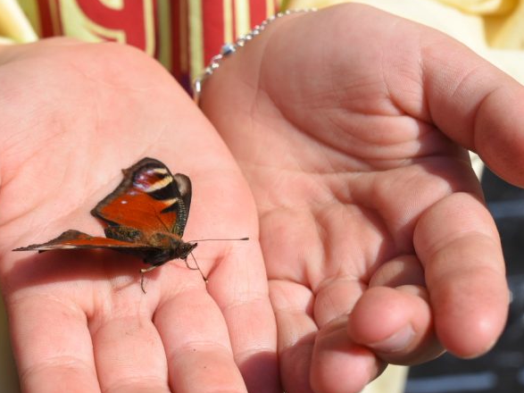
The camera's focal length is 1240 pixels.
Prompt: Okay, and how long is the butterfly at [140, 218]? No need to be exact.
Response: 5 cm.

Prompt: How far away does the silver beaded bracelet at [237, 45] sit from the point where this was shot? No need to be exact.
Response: 37 cm.

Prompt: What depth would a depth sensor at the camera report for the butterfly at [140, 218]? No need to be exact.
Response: 35 cm.

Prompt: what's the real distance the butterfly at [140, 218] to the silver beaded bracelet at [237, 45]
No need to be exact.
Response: 6 cm.

